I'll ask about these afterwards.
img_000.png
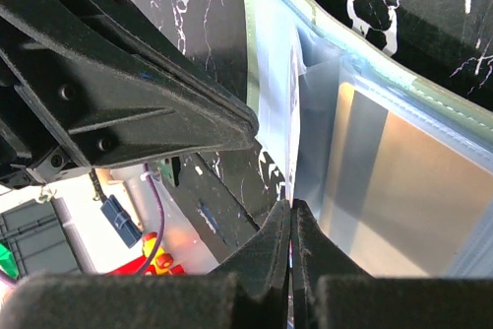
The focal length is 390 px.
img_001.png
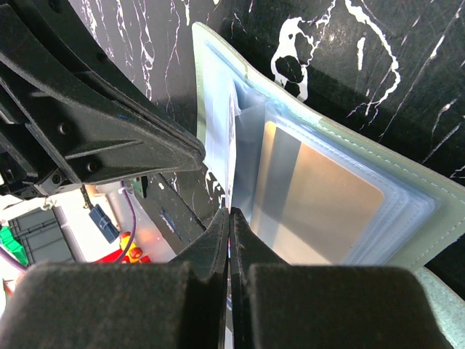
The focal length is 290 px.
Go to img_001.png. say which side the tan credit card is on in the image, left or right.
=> Right.
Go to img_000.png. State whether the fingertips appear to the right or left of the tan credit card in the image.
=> Left.
